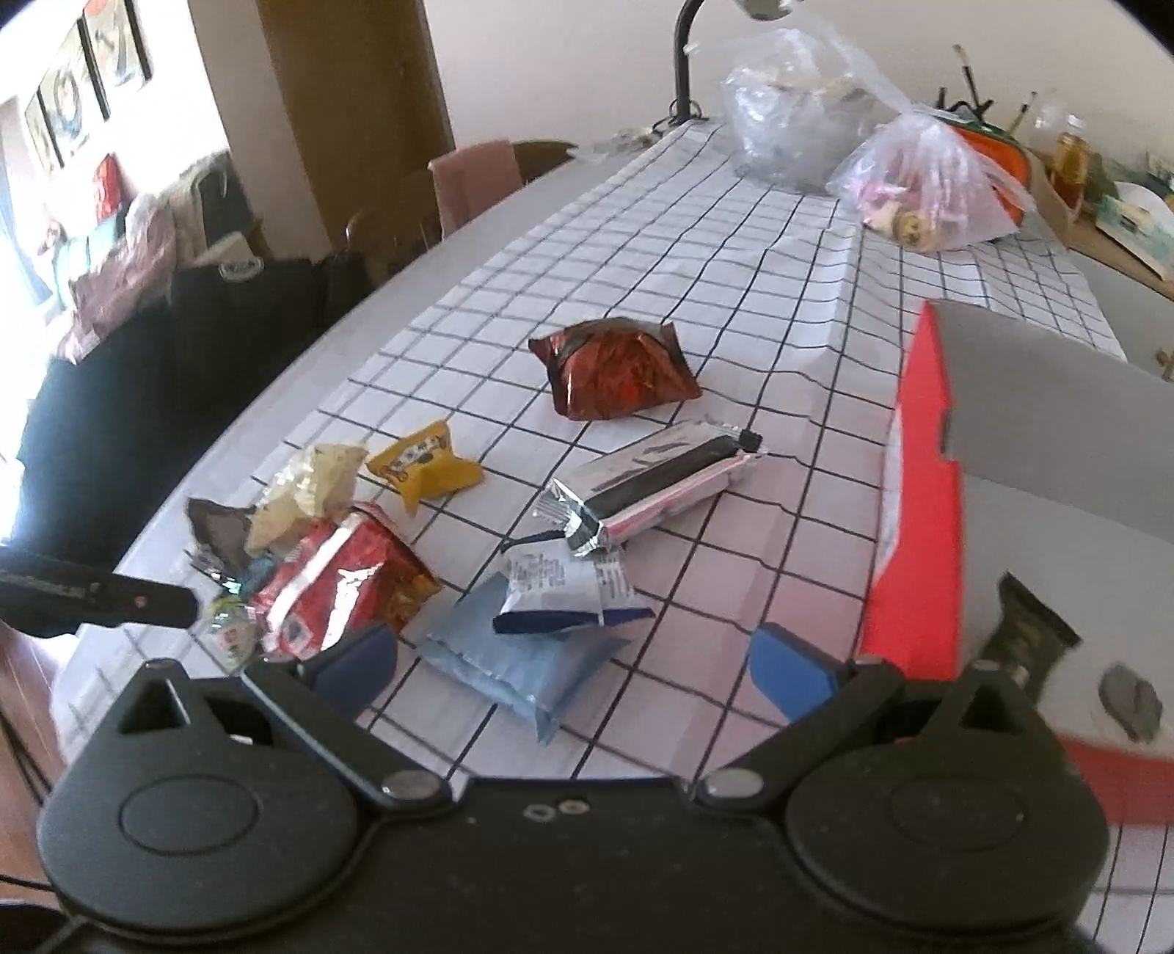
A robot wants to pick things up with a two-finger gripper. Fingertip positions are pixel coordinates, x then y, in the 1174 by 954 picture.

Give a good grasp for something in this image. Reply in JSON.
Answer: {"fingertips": [[525, 504], [658, 575]]}

